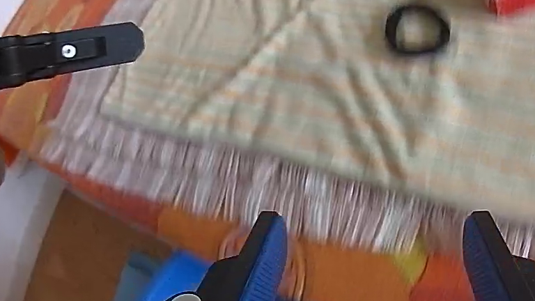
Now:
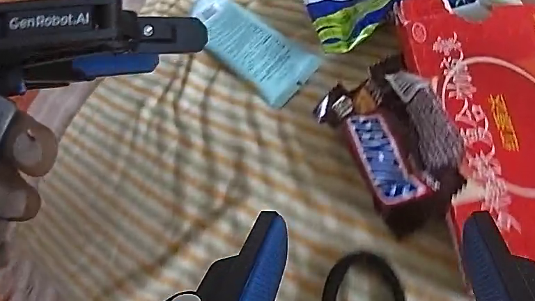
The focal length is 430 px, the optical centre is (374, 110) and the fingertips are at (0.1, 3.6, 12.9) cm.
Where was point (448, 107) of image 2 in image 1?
out of view
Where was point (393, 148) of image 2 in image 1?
out of view
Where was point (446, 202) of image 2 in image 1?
out of view
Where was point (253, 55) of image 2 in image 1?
out of view
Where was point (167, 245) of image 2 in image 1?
[251, 48]
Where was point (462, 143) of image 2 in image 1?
out of view
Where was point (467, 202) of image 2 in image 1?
out of view
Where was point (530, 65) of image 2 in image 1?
out of view
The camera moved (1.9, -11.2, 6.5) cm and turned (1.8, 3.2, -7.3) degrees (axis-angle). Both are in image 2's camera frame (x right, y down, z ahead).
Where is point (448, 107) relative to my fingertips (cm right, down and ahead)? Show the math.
In image 1: out of view, so can't triangulate
Depth ≈ 18.5 cm
Right of the camera = (x - centre x) · depth / focal length = (448 - 374) · 18.5 / 430 = 3.2 cm
Down from the camera = (y - centre y) · depth / focal length = (107 - 110) · 18.5 / 430 = -0.1 cm
From the fingertips = (right, down, depth) - fingertips = (3.2, -0.1, 18.5) - (0.1, 3.6, 12.9) = (3.1, -3.7, 5.6) cm
Between the fingers? no
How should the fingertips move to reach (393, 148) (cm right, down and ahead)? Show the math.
In image 1: out of view, so can't triangulate
Depth ≈ 18.2 cm
Right of the camera = (x - centre x) · depth / focal length = (393 - 374) · 18.2 / 430 = 0.8 cm
Down from the camera = (y - centre y) · depth / focal length = (148 - 110) · 18.2 / 430 = 1.6 cm
From the fingertips = (right, down, depth) - fingertips = (0.8, 1.6, 18.2) - (0.1, 3.6, 12.9) = (0.7, -2.0, 5.3) cm
Between the fingers? no
